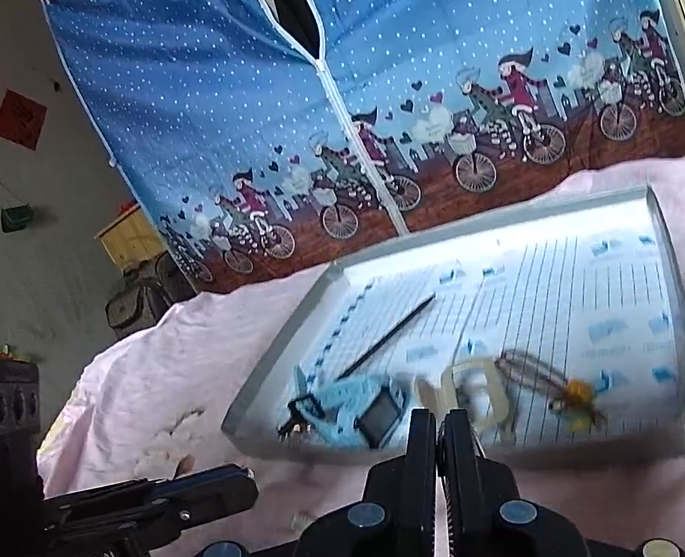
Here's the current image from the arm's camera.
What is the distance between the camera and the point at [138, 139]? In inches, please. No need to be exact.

49 inches

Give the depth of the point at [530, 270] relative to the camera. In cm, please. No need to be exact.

37 centimeters

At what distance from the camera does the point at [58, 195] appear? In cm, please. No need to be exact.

227 centimeters

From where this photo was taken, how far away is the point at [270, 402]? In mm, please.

414 millimeters

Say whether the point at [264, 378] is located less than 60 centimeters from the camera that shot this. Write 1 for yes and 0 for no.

1

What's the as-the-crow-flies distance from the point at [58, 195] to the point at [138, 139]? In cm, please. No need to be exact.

145 centimeters

